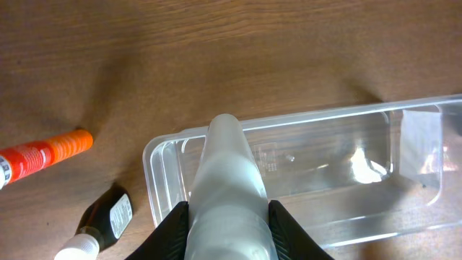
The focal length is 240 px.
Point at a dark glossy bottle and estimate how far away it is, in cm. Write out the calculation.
Location: (106, 217)
Opposite edges: (81, 219), (116, 241)
Size in pixels = sqrt((116 - 81)**2 + (241 - 219)**2) = 41 px
Physical size ~ 4.3 cm
Depth = focal length * physical size / size in pixels = 240 * 4.3 / 41 = 25.2 cm
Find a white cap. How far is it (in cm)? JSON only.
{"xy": [81, 248], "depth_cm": 20.3}
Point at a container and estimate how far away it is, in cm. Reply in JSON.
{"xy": [359, 165], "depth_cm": 32.7}
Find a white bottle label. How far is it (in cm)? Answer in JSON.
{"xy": [120, 214], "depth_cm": 27.4}
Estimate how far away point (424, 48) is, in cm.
30.9
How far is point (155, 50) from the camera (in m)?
0.29
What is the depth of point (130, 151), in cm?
30.2
